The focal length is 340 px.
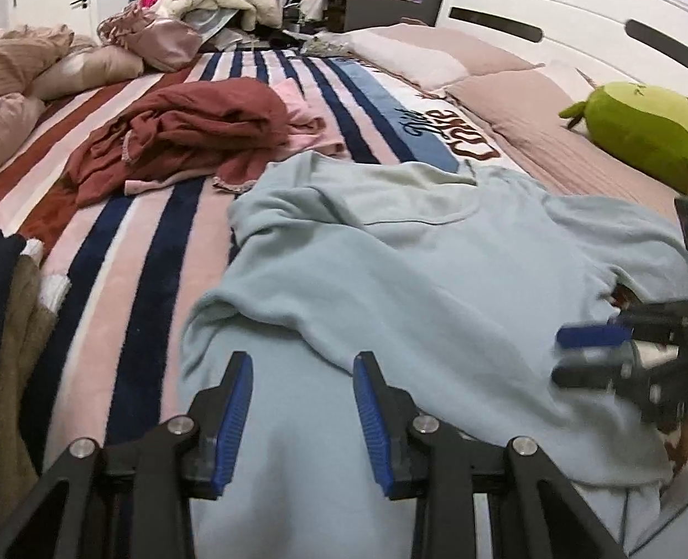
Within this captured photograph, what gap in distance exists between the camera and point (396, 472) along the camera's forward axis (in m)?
0.067

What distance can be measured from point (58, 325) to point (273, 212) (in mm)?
177

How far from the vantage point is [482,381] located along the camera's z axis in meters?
0.179

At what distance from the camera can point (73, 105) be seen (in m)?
0.504

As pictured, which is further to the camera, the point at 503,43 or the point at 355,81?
the point at 503,43

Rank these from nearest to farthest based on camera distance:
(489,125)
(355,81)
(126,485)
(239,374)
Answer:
(126,485), (239,374), (489,125), (355,81)

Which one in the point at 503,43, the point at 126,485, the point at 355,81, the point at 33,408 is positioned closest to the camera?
the point at 126,485

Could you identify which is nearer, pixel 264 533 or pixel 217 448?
pixel 217 448

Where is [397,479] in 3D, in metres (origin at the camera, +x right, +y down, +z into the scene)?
(0.013, 0.044, 0.065)

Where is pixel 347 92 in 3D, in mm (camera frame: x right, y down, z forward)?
(16, -399, 647)

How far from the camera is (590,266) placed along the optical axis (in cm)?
28.3

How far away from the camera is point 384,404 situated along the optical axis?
9.0 cm

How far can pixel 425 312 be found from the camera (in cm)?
20.3

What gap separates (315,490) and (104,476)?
0.110 meters

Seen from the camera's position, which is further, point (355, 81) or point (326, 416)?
point (355, 81)

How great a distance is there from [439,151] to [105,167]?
443 millimetres

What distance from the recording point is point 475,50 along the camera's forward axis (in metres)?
0.766

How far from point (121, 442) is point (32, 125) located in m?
0.665

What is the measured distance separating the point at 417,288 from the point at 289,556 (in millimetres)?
167

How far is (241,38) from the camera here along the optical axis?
1358 millimetres

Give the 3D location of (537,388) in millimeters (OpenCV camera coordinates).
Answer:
(119, 65, 173)

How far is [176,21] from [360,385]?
0.977 meters

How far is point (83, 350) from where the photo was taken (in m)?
0.165
